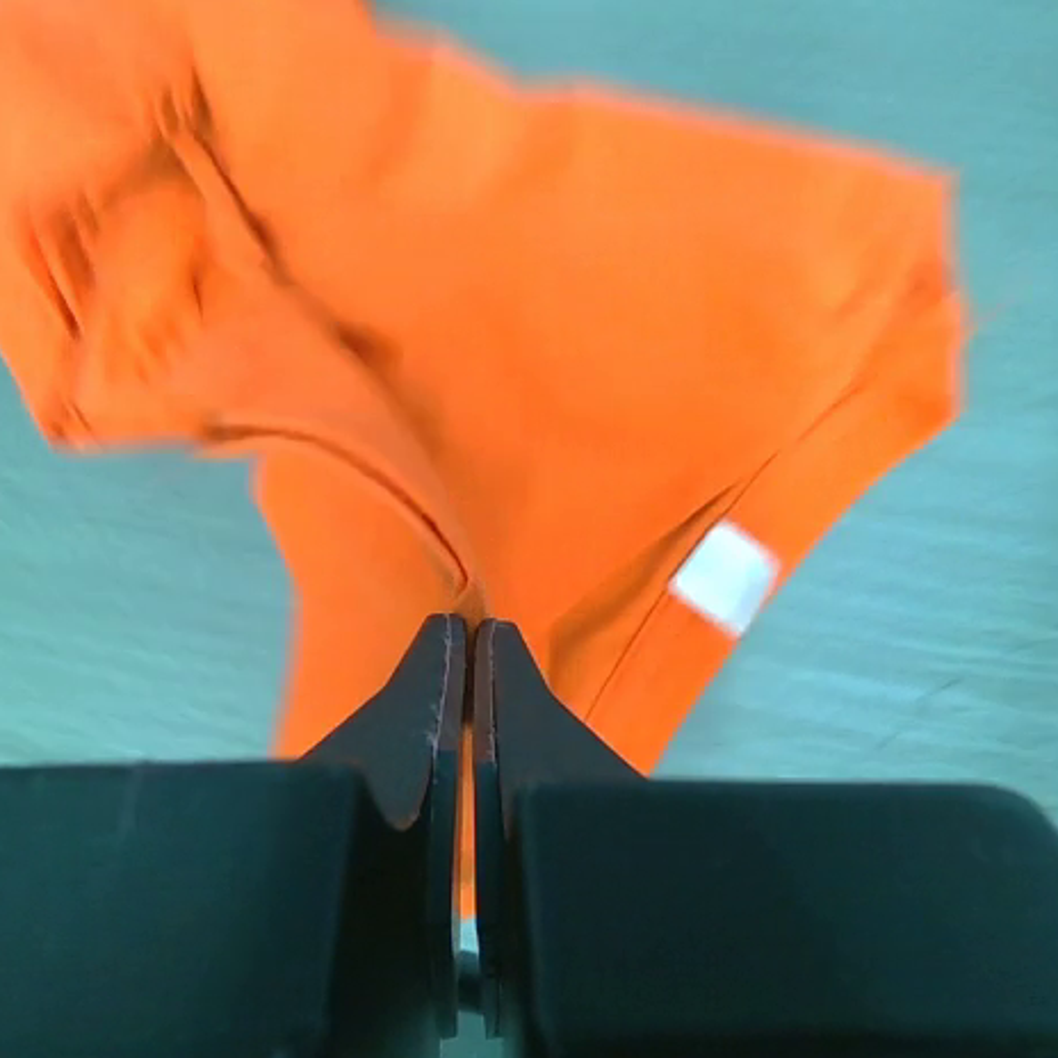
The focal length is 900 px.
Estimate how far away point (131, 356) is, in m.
0.303
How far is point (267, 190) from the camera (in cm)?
29.7
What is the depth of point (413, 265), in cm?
29.7
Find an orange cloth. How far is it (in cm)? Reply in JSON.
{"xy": [518, 336], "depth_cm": 29.3}
